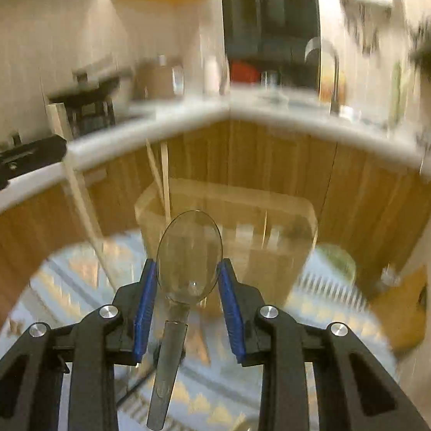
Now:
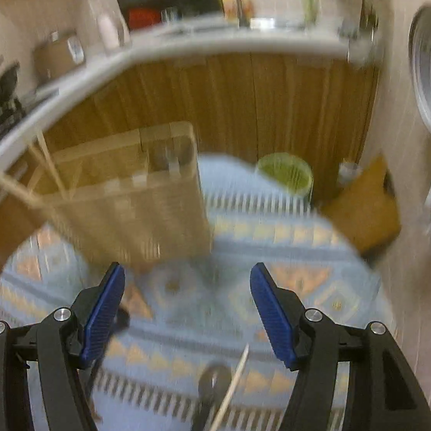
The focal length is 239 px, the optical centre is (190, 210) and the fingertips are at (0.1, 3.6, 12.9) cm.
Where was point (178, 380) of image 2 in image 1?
[213, 426]
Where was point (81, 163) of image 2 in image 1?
[196, 201]
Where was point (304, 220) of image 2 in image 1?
[359, 312]
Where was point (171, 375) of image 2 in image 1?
[208, 419]
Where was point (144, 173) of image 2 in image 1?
[250, 232]
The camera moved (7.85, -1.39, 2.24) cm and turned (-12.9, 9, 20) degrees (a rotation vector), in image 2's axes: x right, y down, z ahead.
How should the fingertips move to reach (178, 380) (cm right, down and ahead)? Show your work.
Match in image 1: (213, 426)
Lens distortion: too large to triangulate
Estimated depth ≈ 21.1 cm
Right of the camera ≈ -1.3 cm
Down from the camera ≈ 18.6 cm
Offset = (right, down, depth) - fingertips = (-1.3, 18.6, 21.1) - (0.1, 3.6, 12.9) = (-1.4, 15.0, 8.2) cm
Is that point where the fingertips would close? no
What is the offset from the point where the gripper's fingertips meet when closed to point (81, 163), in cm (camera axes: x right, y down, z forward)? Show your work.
Match in image 1: (196, 201)
Lens distortion: too large to triangulate
Estimated depth ≈ 25.7 cm
Right of the camera ≈ -12.8 cm
Down from the camera ≈ -5.5 cm
Offset = (right, down, depth) - fingertips = (-12.8, -5.5, 25.7) - (0.1, 3.6, 12.9) = (-12.9, -9.1, 12.8) cm
Is that point where the fingertips would close? no
